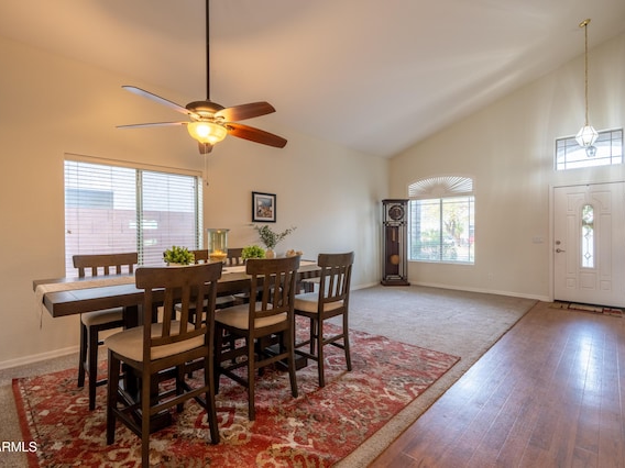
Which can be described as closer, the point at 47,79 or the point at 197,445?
the point at 197,445

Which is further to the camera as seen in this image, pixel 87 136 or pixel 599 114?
pixel 599 114

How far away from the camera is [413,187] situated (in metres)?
7.23

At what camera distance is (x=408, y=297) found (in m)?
5.87

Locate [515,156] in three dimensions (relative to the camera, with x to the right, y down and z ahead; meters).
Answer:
(3.69, -1.41, 5.88)

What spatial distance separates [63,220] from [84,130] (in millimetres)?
941

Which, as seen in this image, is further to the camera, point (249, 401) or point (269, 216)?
point (269, 216)

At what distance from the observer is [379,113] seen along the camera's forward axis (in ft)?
17.7

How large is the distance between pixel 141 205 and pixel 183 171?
646 mm

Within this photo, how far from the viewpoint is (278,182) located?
5096 mm

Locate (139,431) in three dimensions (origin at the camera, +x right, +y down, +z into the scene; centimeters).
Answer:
(-90, 103, 167)

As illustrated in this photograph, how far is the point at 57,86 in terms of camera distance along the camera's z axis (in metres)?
3.13

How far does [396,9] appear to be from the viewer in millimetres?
3325

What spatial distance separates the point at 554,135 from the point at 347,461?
6159 millimetres

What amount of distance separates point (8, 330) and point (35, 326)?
19 centimetres

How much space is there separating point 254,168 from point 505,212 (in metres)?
4.66

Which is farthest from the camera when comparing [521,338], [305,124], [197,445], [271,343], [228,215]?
[305,124]

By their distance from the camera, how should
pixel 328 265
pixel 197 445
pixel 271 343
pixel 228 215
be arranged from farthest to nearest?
pixel 228 215 > pixel 271 343 > pixel 328 265 > pixel 197 445

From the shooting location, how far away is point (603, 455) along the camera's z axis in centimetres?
179

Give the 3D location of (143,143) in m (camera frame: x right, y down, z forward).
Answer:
(-1.92, -1.03, 3.67)

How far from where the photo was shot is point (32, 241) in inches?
120

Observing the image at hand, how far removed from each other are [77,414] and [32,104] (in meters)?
2.77

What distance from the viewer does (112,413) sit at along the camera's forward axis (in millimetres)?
1848
